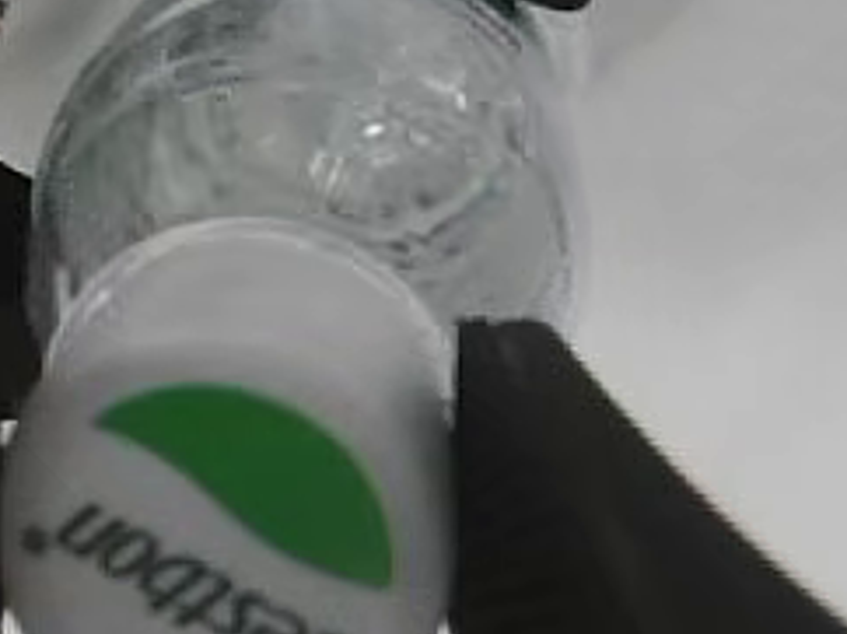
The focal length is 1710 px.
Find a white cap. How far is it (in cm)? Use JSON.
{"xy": [229, 457], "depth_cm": 11.1}
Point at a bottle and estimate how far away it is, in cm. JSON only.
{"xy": [306, 166], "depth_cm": 16.5}
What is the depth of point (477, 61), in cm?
18.7
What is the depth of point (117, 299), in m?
0.117
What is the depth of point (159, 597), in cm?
11.2
